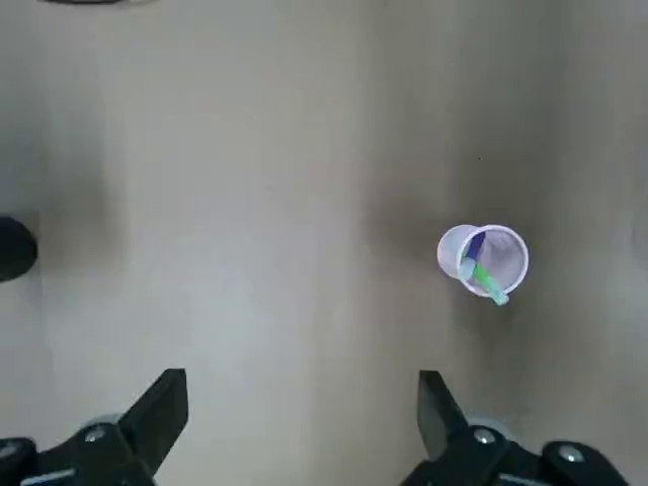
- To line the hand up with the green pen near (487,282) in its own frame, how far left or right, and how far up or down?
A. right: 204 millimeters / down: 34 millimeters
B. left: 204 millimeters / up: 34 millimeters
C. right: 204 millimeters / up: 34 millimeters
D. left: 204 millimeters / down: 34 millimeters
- A. right: 204 millimeters / down: 34 millimeters
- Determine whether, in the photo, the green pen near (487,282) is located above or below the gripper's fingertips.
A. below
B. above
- B. above
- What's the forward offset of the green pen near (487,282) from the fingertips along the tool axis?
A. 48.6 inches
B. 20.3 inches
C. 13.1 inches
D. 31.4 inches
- C. 13.1 inches
